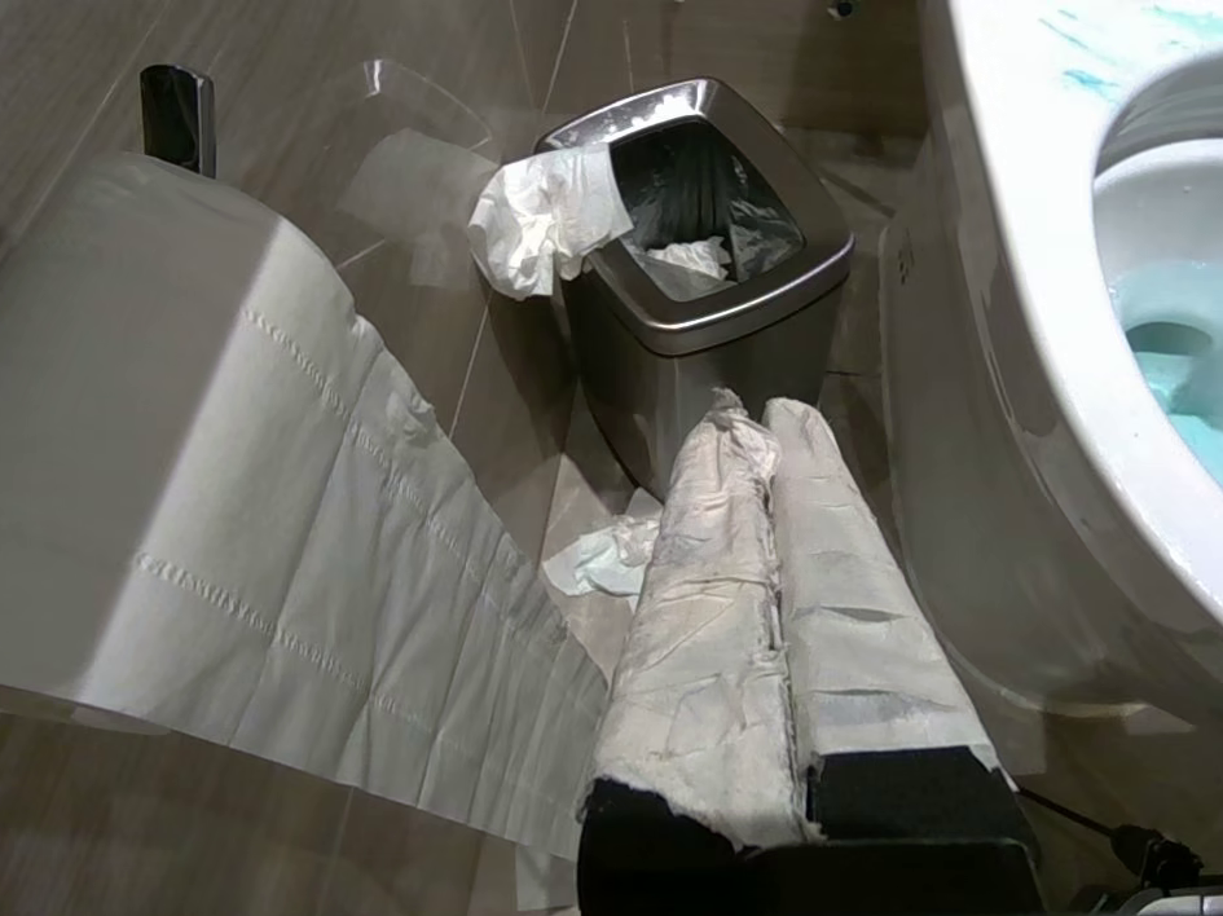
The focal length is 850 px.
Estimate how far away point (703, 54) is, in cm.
111.0
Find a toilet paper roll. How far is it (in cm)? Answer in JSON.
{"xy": [176, 538], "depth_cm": 15.2}
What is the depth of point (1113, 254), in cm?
54.3
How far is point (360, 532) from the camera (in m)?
0.216
